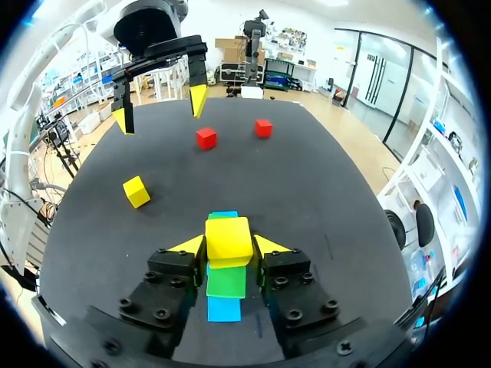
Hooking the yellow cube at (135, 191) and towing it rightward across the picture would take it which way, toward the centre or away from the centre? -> toward the centre
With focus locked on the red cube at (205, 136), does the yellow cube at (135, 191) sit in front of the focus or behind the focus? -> in front of the focus
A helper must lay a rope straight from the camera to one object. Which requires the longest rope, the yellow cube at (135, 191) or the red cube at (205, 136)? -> the red cube
